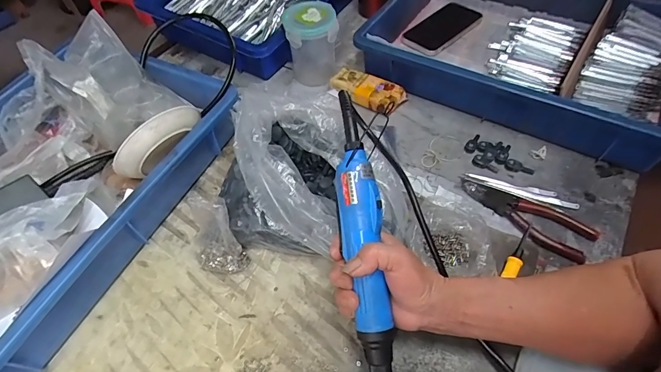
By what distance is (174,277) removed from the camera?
41.3 centimetres

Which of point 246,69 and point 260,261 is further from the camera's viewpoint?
point 246,69

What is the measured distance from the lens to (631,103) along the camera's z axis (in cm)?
47.0

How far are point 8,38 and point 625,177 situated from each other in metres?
2.399

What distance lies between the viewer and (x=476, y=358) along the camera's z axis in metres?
0.343

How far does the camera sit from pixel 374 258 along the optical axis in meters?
0.305

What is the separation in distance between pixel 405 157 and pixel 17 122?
1.637 ft

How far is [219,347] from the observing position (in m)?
0.367

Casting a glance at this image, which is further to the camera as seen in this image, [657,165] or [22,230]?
[657,165]

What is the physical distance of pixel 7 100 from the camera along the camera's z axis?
451 millimetres

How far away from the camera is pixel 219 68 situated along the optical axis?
612mm

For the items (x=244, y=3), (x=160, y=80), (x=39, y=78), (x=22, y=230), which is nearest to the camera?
(x=22, y=230)

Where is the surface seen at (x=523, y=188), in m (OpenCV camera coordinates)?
(0.234, 0.003, 0.440)

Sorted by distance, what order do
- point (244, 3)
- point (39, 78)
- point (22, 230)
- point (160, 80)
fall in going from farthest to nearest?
point (244, 3)
point (160, 80)
point (39, 78)
point (22, 230)

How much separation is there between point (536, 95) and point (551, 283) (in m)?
0.226

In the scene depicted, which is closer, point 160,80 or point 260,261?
point 260,261

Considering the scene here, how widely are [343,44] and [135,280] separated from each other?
46.3 cm

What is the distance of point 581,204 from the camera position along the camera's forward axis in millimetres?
419

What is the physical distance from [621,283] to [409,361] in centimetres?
19.1

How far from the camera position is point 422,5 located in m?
0.661

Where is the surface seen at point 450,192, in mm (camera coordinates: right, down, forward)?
(148, 8, 449)

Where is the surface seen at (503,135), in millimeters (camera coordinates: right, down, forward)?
(234, -68, 490)

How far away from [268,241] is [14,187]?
11.03 inches
